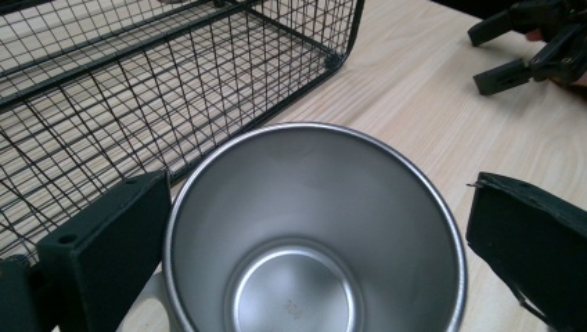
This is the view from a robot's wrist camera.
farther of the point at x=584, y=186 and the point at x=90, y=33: The point at x=90, y=33
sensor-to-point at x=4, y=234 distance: 18 cm
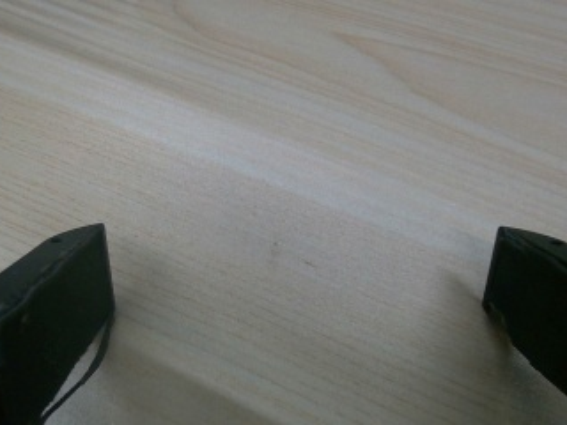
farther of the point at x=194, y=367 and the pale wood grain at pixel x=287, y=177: The pale wood grain at pixel x=287, y=177
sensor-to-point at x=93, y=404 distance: 9 cm
